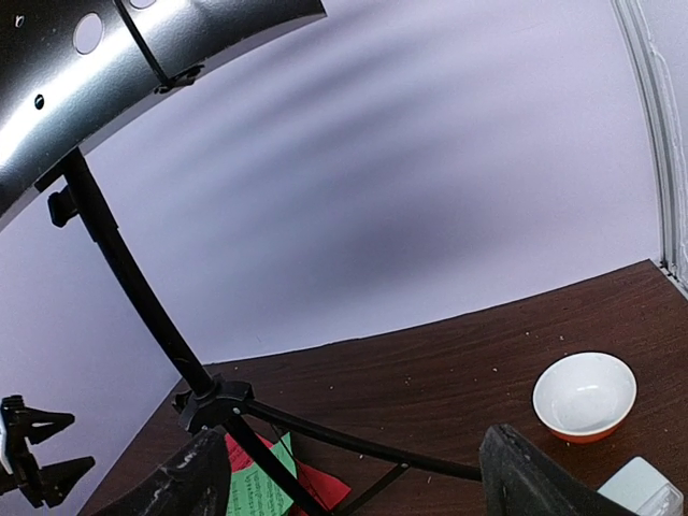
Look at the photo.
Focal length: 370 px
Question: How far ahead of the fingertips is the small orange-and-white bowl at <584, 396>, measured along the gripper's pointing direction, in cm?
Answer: 18.8 centimeters

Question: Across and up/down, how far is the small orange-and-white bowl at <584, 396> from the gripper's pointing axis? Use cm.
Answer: right 27.2 centimeters, down 19.9 centimeters

